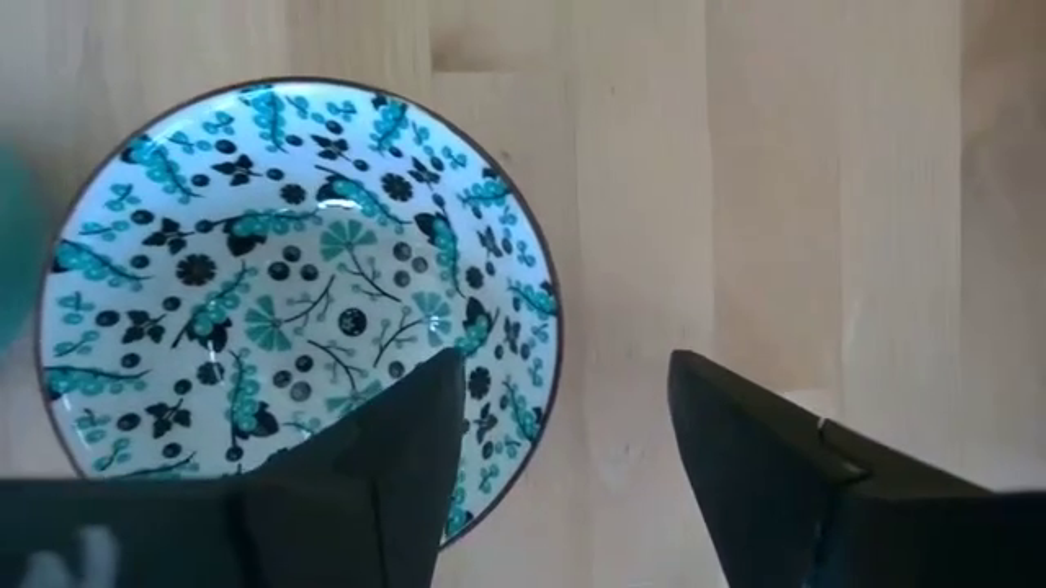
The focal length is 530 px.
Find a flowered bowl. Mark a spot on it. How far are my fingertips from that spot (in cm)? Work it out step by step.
Where the fingertips would meet: pixel (572, 379), depth ≈ 10.9 cm
Flowered bowl: pixel (299, 244), depth ≈ 16.2 cm
Forward = object depth - fingertip depth = 16.2 - 10.9 = 5.3 cm
Right of the fingertips ≈ -7.9 cm
Down from the fingertips ≈ -3.3 cm
Straight-line distance = √(forward² + right² + down²) = √(5.3² + (-7.9)² + (-3.3)²) = 10.1 cm
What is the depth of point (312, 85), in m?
0.121
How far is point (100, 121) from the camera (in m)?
0.183
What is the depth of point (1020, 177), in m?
0.196
